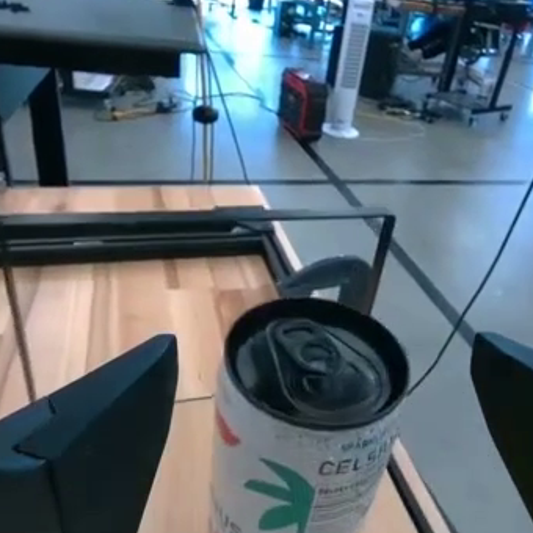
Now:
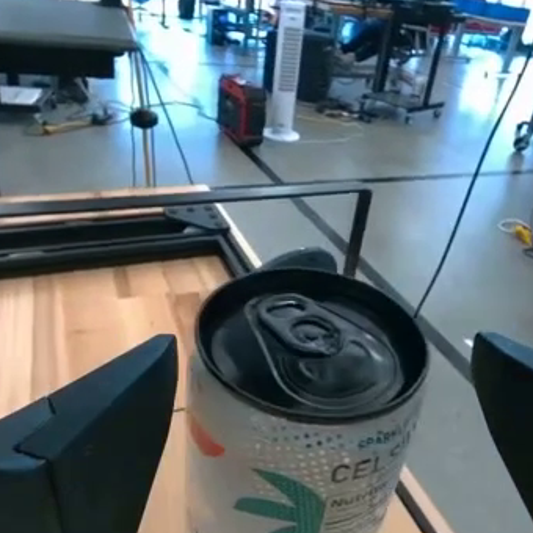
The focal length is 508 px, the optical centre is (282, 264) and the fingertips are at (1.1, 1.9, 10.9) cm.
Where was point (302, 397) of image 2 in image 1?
[300, 407]
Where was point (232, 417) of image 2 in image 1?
[247, 417]
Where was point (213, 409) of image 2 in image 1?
[233, 409]
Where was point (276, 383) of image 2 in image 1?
[283, 393]
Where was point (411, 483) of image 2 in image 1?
[413, 480]
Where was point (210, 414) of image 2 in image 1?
[231, 412]
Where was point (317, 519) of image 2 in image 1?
[308, 502]
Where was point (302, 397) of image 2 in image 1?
[300, 407]
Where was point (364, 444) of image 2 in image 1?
[346, 447]
